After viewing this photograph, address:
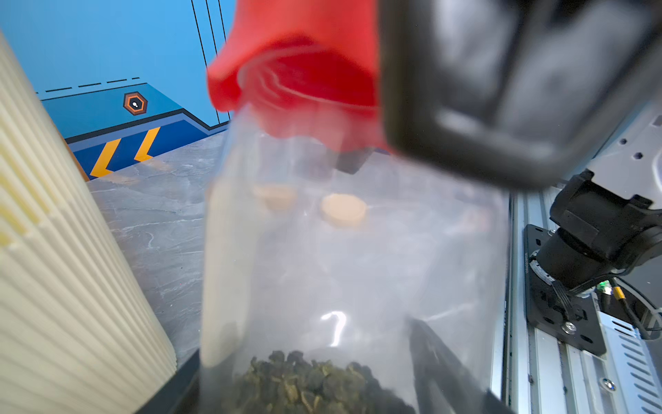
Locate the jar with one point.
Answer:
[340,269]

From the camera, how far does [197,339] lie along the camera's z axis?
0.252 metres

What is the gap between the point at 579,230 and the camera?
270 mm

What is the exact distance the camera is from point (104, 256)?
13.5 cm

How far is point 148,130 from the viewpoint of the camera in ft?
1.766

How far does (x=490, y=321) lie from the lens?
0.959ft

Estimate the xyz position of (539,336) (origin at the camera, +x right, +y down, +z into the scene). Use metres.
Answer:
(0.260, 0.150, 0.278)

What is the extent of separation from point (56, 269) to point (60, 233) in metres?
0.016

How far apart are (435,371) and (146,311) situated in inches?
8.14

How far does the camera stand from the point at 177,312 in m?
0.273

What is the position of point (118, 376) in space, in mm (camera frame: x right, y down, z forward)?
(-136, 107, 153)

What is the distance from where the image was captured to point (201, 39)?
1.859ft

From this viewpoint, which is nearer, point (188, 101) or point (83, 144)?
point (83, 144)

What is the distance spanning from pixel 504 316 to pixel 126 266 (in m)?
0.409

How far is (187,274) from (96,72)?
1.383 feet

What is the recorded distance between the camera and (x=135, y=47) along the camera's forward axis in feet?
1.542

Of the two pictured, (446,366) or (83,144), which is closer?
(446,366)
